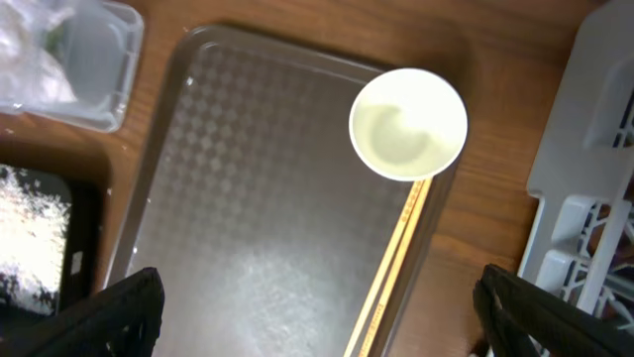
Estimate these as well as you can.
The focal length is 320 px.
Depth reading at point <269, 31> (millimeters)? -> 328
How far back from the lens is point <475, 91> (millimeters)? -> 290
how far away is point <269, 31> from point <224, 262>
(in millimeters) -> 244
Quick one: depth of point <241, 121> (millimeters)? -> 332
